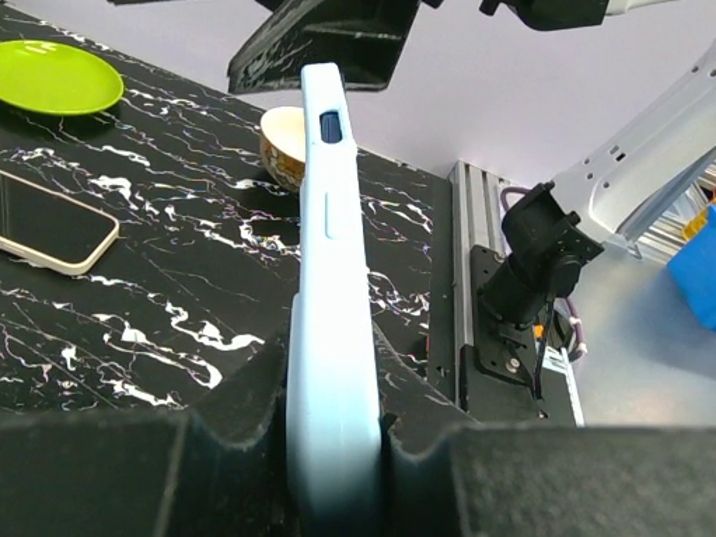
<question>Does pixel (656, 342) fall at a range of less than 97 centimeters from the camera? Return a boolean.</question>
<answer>True</answer>
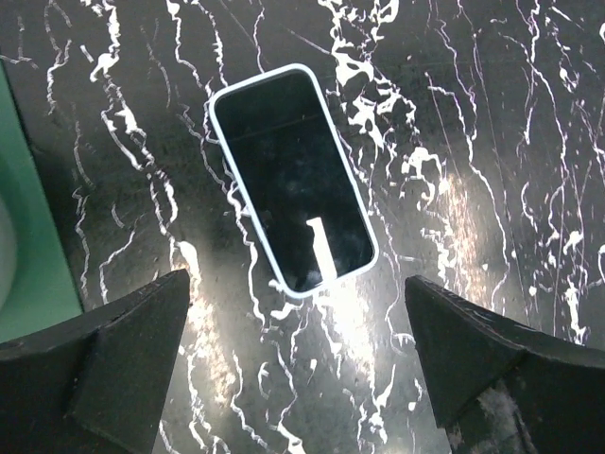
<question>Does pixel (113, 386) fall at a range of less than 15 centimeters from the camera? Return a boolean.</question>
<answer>True</answer>
